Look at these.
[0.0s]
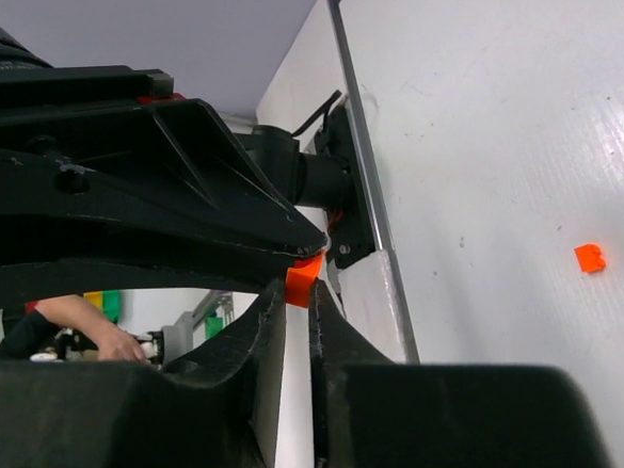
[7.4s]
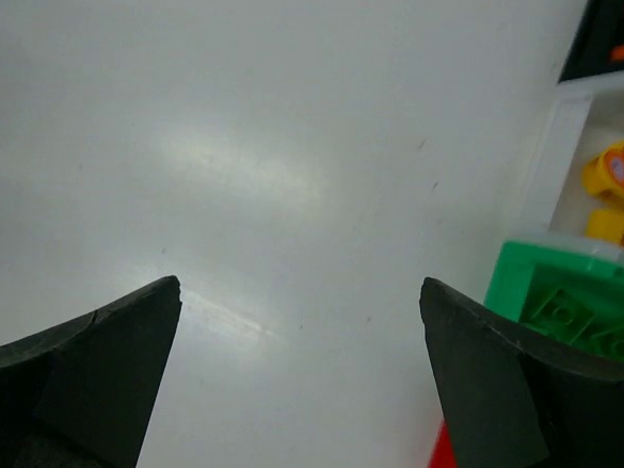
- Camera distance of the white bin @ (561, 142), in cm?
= 29.4
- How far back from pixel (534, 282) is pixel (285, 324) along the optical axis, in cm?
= 6.3
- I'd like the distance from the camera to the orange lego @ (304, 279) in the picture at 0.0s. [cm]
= 13.7
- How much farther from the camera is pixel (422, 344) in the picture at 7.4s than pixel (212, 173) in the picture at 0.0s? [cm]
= 17.9
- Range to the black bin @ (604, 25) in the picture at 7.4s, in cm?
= 28.9
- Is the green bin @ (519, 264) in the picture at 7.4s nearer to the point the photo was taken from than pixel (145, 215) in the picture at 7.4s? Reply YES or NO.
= YES
